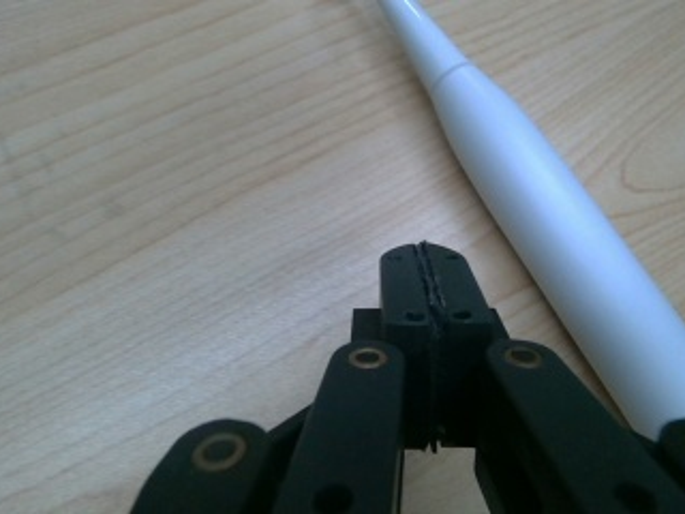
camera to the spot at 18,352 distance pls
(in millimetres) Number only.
126
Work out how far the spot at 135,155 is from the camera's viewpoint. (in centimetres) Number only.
14.6
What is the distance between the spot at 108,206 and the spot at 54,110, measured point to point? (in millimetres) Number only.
39
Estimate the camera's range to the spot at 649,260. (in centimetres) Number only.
14.0
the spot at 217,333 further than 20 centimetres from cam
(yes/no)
No.
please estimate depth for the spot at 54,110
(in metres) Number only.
0.150
